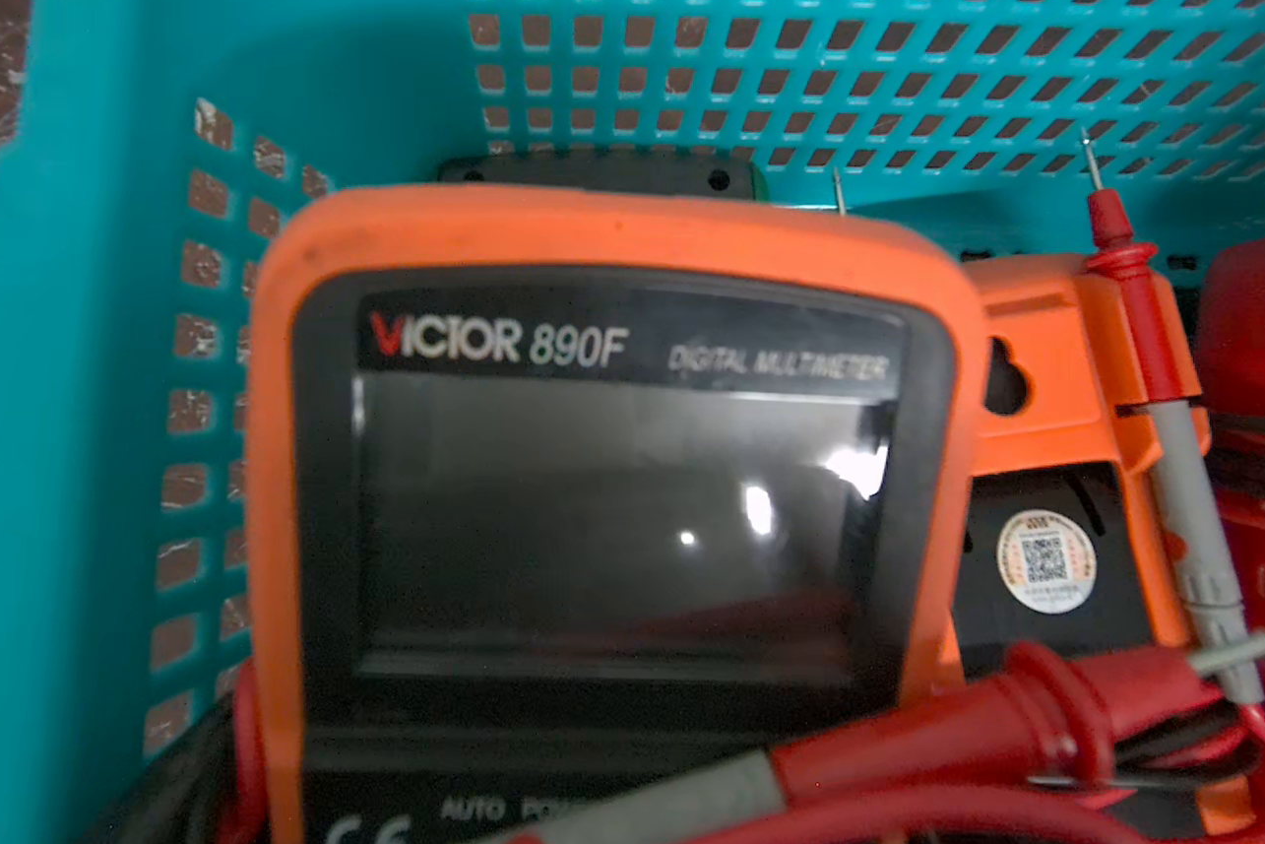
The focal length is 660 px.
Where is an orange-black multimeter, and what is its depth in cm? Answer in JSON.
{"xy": [495, 326], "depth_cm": 6.7}
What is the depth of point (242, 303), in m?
0.112
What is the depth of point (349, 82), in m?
0.132
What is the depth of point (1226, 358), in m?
0.156
